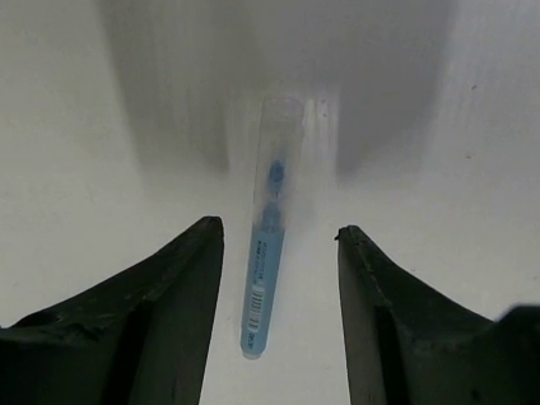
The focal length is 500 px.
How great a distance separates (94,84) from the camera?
14.6cm

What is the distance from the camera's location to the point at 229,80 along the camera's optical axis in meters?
0.142

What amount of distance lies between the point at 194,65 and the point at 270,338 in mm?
135

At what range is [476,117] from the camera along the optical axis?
0.476 feet

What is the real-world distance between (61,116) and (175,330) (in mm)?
88

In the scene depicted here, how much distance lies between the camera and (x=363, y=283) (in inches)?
3.79

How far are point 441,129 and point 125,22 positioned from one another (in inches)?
3.76

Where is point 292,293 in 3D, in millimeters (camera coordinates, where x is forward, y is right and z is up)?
(206, 9, -37)

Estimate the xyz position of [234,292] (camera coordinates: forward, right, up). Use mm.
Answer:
(208, -14, -36)

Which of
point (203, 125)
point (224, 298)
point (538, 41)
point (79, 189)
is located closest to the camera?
point (538, 41)

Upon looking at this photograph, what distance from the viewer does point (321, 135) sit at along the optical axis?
15.3 centimetres

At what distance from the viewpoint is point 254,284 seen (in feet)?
0.652

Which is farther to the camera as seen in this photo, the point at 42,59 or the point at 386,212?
the point at 386,212

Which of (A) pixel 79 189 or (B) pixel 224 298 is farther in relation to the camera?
(B) pixel 224 298

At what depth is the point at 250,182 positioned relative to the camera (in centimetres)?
16.7

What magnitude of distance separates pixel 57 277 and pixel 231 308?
71mm

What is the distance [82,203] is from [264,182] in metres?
0.065

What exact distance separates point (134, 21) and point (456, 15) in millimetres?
85

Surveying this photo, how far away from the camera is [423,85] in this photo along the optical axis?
13.9 cm

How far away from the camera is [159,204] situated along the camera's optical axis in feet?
0.578

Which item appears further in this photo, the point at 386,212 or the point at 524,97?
the point at 386,212

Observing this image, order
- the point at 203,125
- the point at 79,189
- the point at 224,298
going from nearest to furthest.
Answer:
the point at 203,125 → the point at 79,189 → the point at 224,298

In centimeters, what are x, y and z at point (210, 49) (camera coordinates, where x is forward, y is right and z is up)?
(13.6, -1.6, 4.2)
